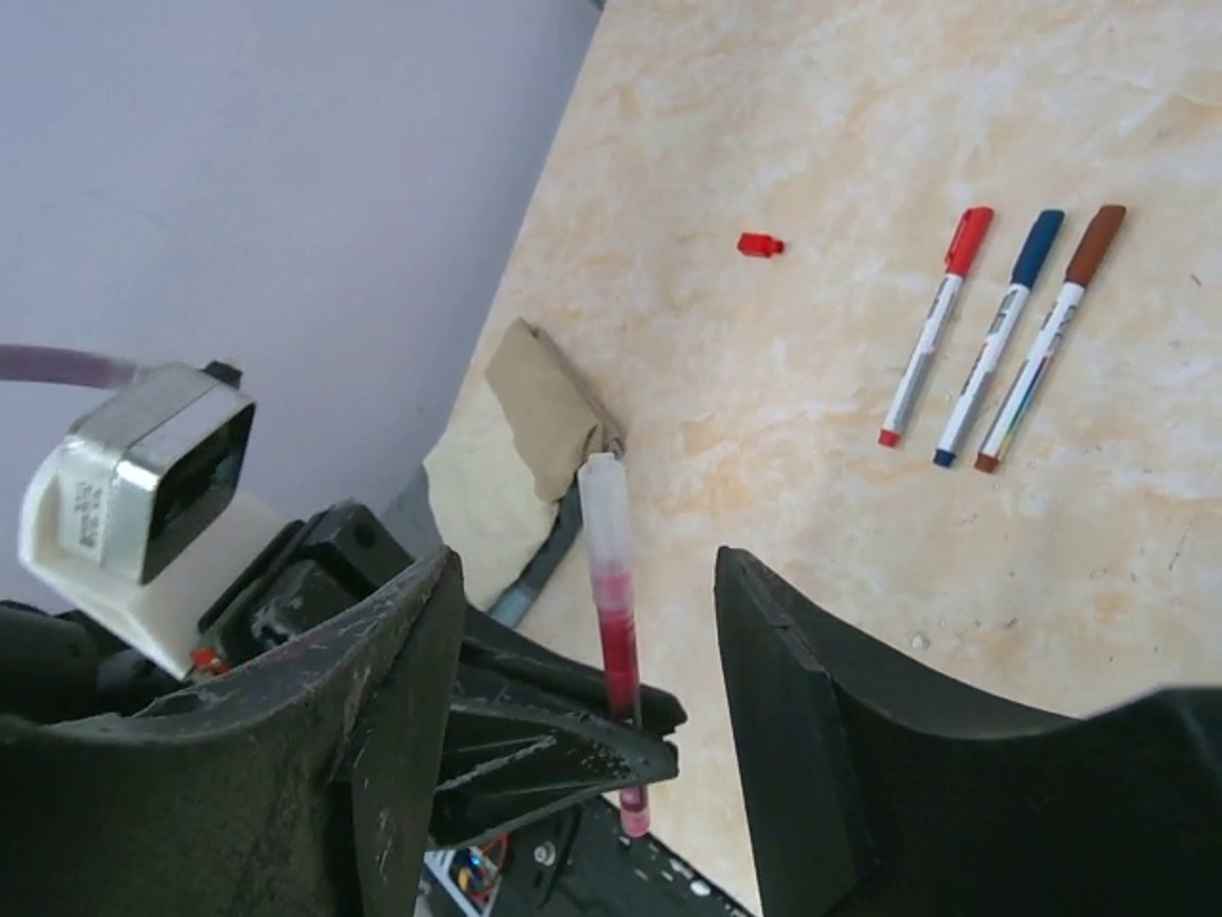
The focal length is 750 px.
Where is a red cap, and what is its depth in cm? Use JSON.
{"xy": [974, 224], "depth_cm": 40.4}
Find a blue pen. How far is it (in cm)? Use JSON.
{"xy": [1037, 247], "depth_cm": 37.7}
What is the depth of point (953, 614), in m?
0.363
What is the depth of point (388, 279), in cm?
74.7
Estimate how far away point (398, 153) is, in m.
0.729
